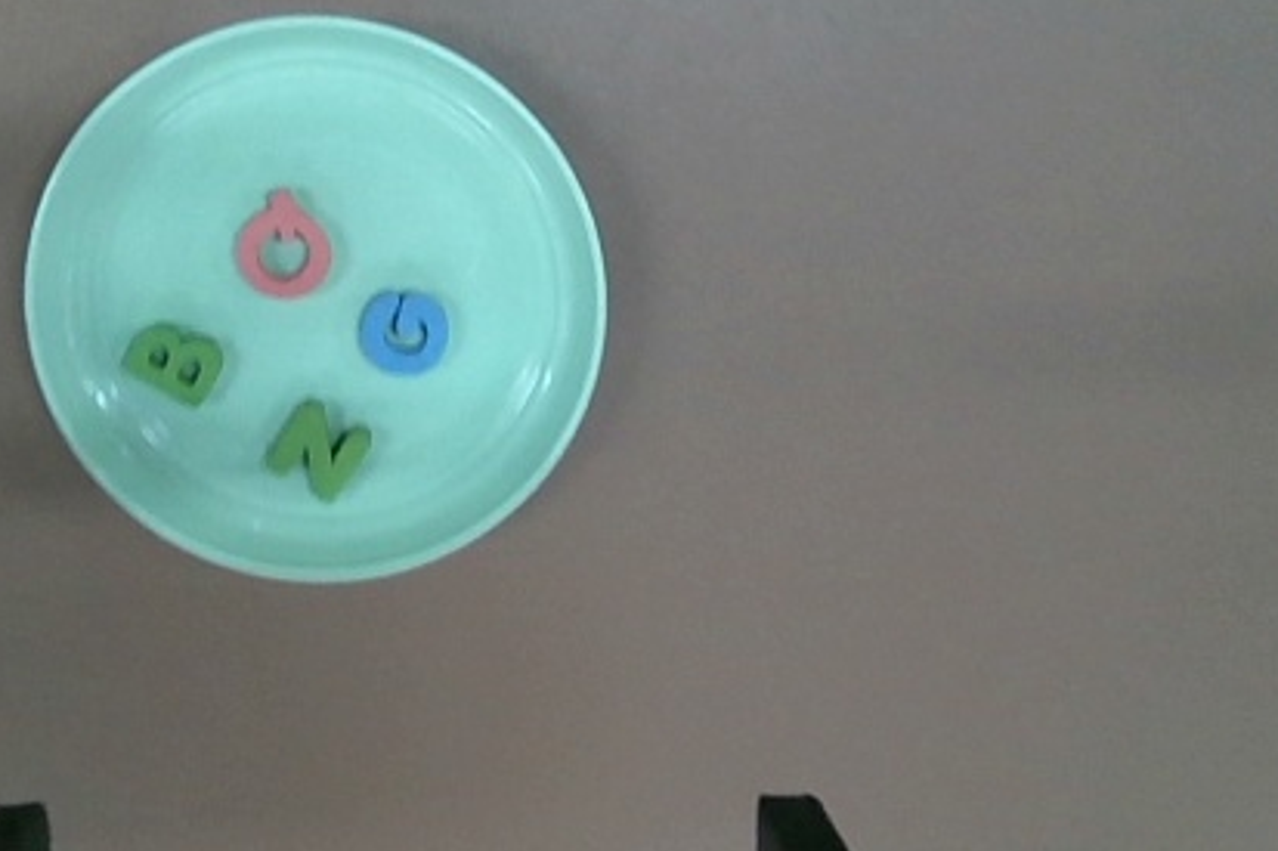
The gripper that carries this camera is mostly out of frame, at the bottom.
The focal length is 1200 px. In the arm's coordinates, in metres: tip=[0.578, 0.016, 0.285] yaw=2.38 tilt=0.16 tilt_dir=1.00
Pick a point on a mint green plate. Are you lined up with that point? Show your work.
Mint green plate: pixel (437, 187)
Spot straight below the gripper: (419, 339)
Gap right in the picture ~ 0.008 m
Gap up in the picture ~ 0.054 m
Picture right, in the arm's axes = (cos(yaw), sin(yaw)) = (cos(2.38), sin(2.38)) = (-0.724, 0.690)
Picture up, in the arm's axes = (-sin(yaw), cos(yaw)) = (-0.690, -0.724)
Move = gap right * picture right + gap up * picture up = 0.008 * (-0.724, 0.690) + 0.054 * (-0.690, -0.724) = (-0.043, -0.034) m
Target = tip + move = (0.578, 0.016) + (-0.043, -0.034) = (0.535, -0.018) m
Length of the move = sqrt((-0.043)**2 + (-0.034)**2) = 0.055 m
Lined up (within 0.02 m)? 0.055 >= 0.02, so no
